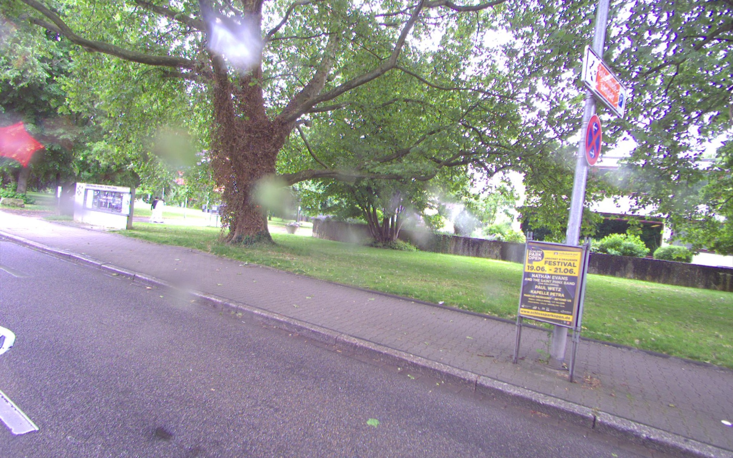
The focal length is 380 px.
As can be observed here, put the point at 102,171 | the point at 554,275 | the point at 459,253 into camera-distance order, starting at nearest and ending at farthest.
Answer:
the point at 554,275 → the point at 459,253 → the point at 102,171

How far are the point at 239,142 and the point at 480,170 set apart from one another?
36.1 feet

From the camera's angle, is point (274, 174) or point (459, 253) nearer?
point (274, 174)

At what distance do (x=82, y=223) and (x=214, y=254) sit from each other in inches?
437

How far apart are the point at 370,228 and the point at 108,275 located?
2017 centimetres

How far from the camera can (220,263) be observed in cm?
1034

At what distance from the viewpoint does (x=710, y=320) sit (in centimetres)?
914

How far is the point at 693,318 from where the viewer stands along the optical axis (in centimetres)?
920

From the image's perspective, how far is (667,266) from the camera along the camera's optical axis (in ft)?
70.0

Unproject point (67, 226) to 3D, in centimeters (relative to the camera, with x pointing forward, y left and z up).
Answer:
(1670, 1334, 56)

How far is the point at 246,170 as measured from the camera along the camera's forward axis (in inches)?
498

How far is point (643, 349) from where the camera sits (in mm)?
5863

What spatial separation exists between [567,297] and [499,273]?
11588 millimetres

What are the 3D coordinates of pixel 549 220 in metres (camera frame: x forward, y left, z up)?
(17.63, -8.48, 0.85)

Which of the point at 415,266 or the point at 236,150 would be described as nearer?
the point at 236,150

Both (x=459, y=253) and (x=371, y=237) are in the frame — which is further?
(x=371, y=237)

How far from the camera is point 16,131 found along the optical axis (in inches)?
998

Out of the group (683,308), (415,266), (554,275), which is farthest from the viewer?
(415,266)

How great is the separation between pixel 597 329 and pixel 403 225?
871 inches

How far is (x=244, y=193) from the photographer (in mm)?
13249

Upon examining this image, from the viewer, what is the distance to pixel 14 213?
70.5 ft

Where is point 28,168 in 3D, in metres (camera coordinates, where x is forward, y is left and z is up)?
(27.26, 24.62, 4.92)

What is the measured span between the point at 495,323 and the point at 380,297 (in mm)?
2449
